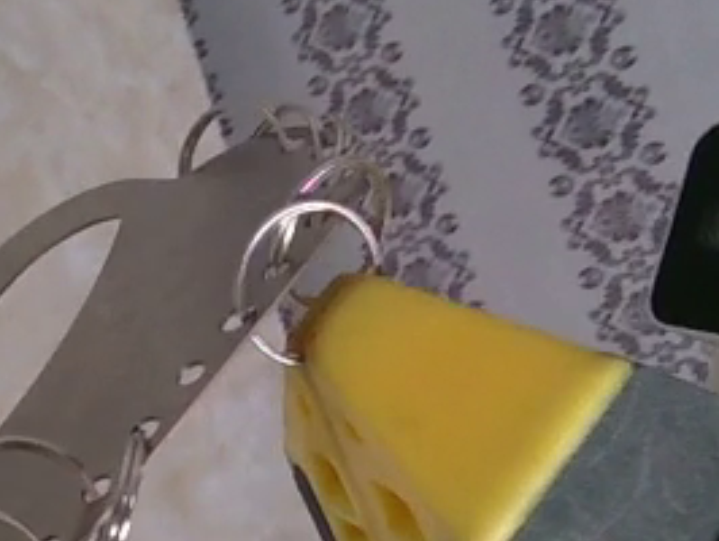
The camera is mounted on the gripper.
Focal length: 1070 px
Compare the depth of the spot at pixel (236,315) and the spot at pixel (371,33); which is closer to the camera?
spot at pixel (236,315)
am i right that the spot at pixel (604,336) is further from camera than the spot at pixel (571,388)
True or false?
True.
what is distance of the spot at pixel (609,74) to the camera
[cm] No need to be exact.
68
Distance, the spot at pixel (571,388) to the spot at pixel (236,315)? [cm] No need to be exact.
4
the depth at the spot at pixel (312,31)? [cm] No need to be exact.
75
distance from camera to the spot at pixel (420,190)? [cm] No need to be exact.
73
